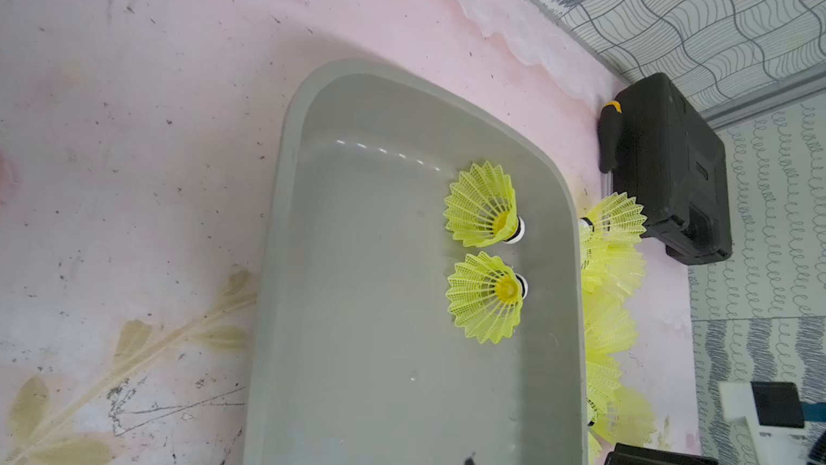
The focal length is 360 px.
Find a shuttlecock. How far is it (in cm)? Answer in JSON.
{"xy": [484, 222], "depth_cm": 30.2}
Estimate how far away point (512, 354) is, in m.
0.33
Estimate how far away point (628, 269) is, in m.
0.38
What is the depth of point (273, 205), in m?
0.17
